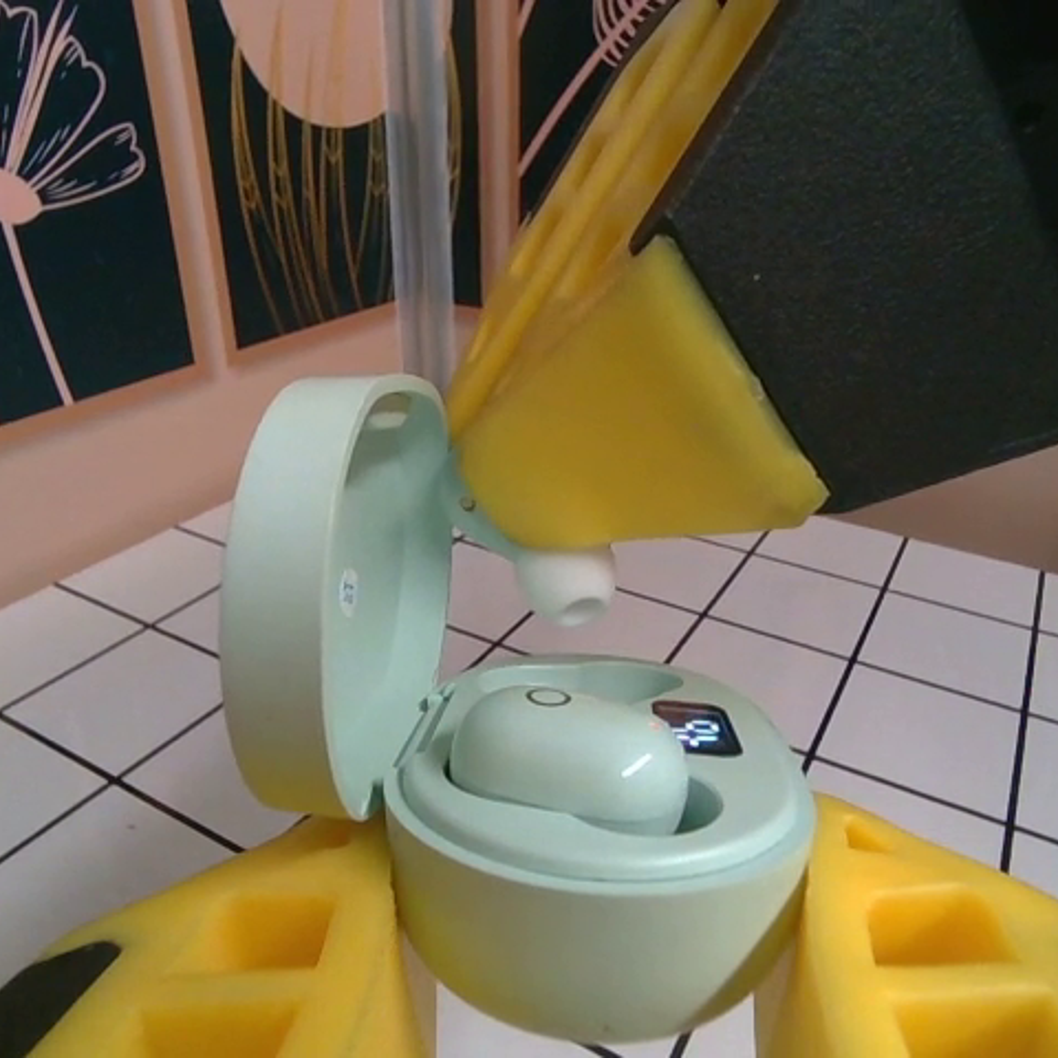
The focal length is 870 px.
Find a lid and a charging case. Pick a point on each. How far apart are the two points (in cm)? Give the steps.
Lid: pixel (362, 666), depth ≈ 9.0 cm
Charging case: pixel (578, 931), depth ≈ 6.4 cm
Gap in the image plane ≈ 2.7 cm
Depth gap = 9.0 - 6.4 = 2.6 cm
Distance = √(gap in the image plane² + depth gap²) = √(2.7² + 2.6²) = 3.7 cm
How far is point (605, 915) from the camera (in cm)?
6.3
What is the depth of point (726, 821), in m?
0.07
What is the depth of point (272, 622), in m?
0.06
